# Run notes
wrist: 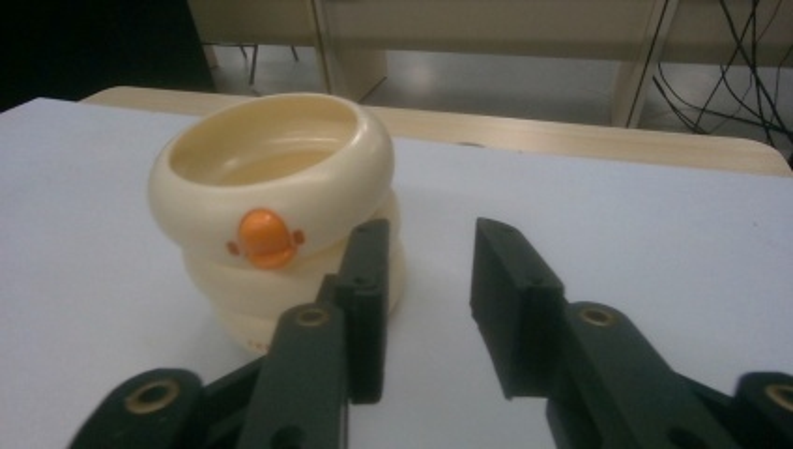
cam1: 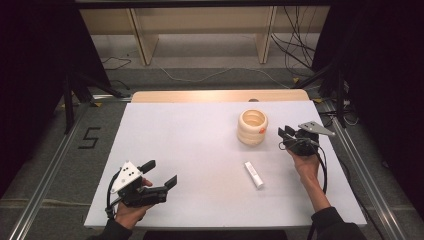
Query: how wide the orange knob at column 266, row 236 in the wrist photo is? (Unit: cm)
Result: 1.8 centimetres.
